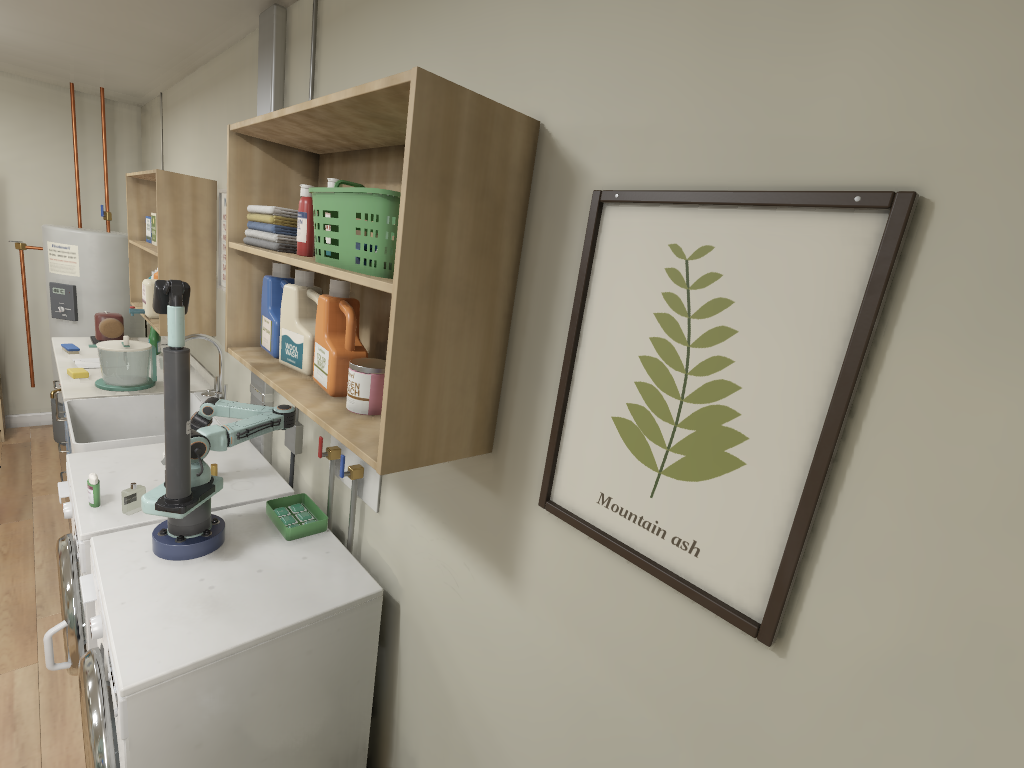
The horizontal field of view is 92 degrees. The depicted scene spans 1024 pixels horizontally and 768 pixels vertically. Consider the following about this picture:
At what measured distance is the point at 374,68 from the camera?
128.4 cm

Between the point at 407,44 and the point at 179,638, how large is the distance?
4.697 ft

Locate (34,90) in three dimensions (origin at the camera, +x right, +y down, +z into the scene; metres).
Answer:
(-3.206, -1.971, 3.324)

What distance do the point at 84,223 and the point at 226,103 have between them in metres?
2.40

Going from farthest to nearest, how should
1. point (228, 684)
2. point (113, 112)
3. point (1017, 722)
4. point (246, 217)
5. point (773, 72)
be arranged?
point (113, 112) → point (246, 217) → point (228, 684) → point (773, 72) → point (1017, 722)

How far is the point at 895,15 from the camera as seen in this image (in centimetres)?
52.4

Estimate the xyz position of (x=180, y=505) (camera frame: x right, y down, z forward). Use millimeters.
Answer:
(-808, 296, 1207)

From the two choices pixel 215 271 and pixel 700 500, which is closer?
pixel 700 500

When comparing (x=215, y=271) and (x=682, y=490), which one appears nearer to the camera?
(x=682, y=490)

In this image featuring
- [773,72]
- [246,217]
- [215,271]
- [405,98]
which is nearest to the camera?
[773,72]

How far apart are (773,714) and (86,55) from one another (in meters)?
3.85

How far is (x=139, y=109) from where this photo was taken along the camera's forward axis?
12.156 ft

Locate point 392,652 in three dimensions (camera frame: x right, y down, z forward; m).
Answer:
(-0.338, 0.761, 1.402)

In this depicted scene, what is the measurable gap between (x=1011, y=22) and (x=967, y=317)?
0.900 ft

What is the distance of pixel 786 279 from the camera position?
1.993ft

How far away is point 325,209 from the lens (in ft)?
3.29

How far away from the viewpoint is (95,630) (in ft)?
3.70

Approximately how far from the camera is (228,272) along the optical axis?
1450 millimetres

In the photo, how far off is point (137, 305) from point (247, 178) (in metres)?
2.14

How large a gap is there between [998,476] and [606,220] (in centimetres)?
56.9

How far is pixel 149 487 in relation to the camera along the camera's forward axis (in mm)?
1618

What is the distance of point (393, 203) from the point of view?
863 mm

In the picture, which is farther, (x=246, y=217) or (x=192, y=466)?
(x=246, y=217)
